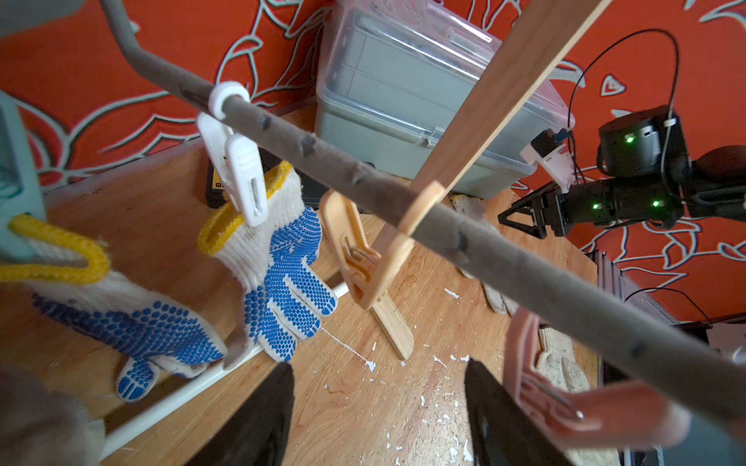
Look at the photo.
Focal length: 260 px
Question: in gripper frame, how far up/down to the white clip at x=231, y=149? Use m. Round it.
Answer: Up: 0.06 m.

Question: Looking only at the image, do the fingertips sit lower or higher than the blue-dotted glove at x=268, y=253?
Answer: Lower.

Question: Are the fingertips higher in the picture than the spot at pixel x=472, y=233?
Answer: No.

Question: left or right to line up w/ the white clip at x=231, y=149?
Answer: Left.

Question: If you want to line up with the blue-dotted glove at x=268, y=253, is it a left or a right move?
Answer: Left.

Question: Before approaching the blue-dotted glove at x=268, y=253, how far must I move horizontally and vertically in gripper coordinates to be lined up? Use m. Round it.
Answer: Left: 0.08 m, down: 0.02 m.

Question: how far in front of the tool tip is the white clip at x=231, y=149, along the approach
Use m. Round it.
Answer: ~0.06 m.

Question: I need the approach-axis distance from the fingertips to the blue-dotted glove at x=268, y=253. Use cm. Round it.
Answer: ~11 cm.

